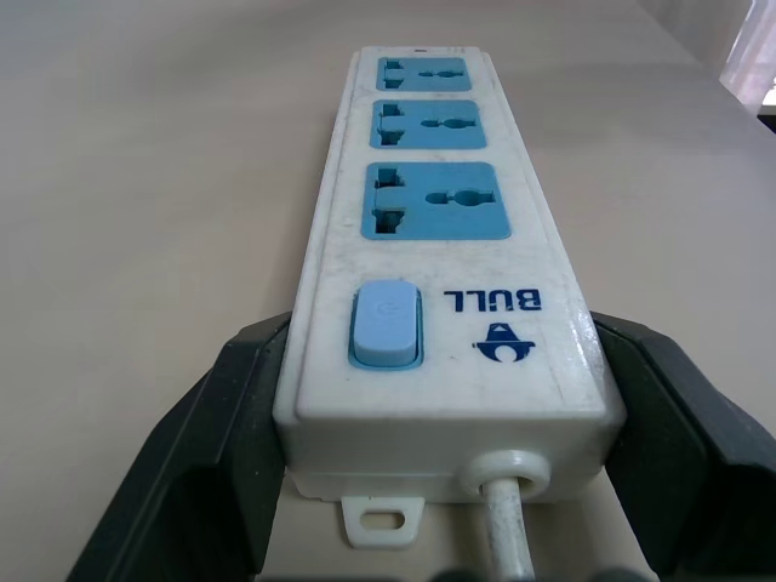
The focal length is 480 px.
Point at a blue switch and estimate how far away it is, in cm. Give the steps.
Pixel: (386, 318)
Opposite edges: (353, 324), (418, 324)
Span in pixels = 418 - 353 = 65 px
True span ≈ 1.1 cm
Depth = focal length × true span / span in pixels = 480 × 1.1 / 65 = 8.1 cm
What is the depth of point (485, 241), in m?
0.102
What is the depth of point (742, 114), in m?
0.219
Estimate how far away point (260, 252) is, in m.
0.145
